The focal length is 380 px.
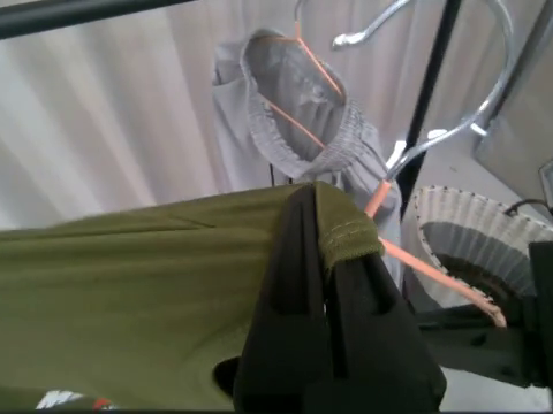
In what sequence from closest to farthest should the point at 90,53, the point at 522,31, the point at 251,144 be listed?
the point at 251,144 < the point at 90,53 < the point at 522,31

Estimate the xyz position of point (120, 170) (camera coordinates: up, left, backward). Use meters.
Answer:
(0.121, 0.523, -1.252)

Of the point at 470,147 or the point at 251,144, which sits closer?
the point at 251,144

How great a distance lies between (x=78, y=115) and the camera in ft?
3.462

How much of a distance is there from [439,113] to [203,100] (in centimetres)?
110.4

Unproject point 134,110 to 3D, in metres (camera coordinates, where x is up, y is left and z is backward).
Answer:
(0.285, 0.423, -1.110)

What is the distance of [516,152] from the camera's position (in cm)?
162.8

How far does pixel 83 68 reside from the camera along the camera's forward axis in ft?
3.174

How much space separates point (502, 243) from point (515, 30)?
3.052ft

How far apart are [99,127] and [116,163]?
153 mm

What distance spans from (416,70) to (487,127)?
614 mm

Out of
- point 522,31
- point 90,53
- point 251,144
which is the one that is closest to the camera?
point 251,144

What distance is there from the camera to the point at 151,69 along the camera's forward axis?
1047 mm

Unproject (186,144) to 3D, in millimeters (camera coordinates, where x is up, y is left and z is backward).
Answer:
(215, 311, -1285)

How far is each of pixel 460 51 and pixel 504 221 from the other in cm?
76.8

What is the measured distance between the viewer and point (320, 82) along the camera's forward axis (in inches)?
20.17

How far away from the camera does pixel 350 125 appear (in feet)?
1.542

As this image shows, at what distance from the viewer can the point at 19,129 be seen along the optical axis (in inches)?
39.89

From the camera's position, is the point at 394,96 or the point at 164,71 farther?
the point at 394,96

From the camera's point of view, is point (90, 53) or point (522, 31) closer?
point (90, 53)

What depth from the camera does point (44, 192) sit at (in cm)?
119.0

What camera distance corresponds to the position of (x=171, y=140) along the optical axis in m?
1.246

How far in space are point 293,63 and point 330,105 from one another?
7.5 cm
